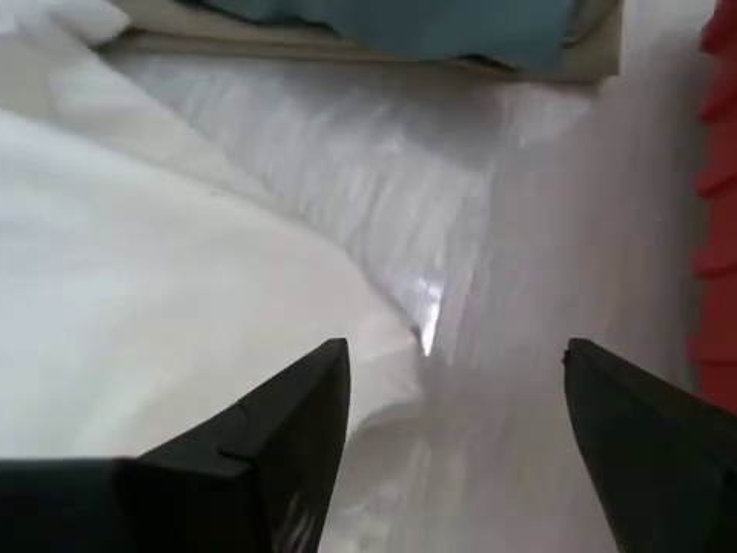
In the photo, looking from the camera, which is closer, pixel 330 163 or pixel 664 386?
pixel 664 386

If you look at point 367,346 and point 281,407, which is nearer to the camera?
point 281,407

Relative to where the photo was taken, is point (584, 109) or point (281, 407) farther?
point (584, 109)

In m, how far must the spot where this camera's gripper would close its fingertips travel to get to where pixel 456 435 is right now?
0.101

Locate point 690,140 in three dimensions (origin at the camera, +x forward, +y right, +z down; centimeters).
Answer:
(22.9, 15.6, -6.6)

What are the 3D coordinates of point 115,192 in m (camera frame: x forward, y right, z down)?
(0.197, -0.096, -0.032)

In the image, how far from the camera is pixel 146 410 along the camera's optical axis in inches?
7.38

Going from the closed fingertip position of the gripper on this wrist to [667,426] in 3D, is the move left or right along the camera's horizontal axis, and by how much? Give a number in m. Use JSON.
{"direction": "right", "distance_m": 0.022}

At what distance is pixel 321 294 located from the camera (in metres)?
0.200

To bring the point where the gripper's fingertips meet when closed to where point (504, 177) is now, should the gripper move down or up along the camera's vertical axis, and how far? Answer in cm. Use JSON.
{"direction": "up", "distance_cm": 6.3}

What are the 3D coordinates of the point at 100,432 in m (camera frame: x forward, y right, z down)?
(0.185, -0.096, 0.056)

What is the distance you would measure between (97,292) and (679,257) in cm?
24.6

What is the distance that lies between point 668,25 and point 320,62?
17.7 cm

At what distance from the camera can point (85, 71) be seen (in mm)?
207

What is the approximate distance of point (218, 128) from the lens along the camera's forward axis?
21.0 cm

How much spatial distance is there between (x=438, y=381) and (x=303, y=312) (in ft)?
0.199

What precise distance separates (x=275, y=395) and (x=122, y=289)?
0.466ft

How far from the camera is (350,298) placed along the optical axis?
20.0 centimetres

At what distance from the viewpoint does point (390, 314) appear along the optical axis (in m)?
0.200

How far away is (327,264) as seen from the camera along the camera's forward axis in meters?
0.202

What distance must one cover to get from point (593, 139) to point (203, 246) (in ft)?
0.587

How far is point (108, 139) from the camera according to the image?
0.204m

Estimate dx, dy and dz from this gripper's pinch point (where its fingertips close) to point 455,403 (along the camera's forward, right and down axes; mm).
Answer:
(91, 16, 32)

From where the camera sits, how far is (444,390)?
199 mm

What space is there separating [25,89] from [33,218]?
0.053 m
